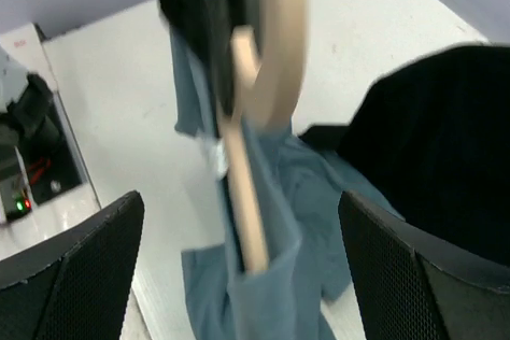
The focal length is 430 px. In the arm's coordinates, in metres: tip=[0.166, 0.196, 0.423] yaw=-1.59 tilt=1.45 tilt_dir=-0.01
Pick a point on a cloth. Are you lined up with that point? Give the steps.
Cloth: pixel (466, 137)
Going straight down, the gripper lands at: (247, 217)
Error right in the image ~ 0.208 m
Error up in the image ~ 0.170 m
Image right, in the arm's axes = (cos(yaw), sin(yaw)) = (cos(-1.59), sin(-1.59)) = (-0.019, -1.000)
Image up, in the arm's axes = (-sin(yaw), cos(yaw)) = (1.000, -0.019)
Move = error right * image right + error up * image up = 0.208 * (-0.019, -1.000) + 0.170 * (1.000, -0.019) = (0.166, -0.211) m
Target = tip + move = (0.166, 0.196) + (0.166, -0.211) = (0.332, -0.015) m
Distance to move = sqrt(0.166**2 + (-0.211)**2) = 0.268 m
Lined up (within 0.02 m)? 0.268 >= 0.02, so no
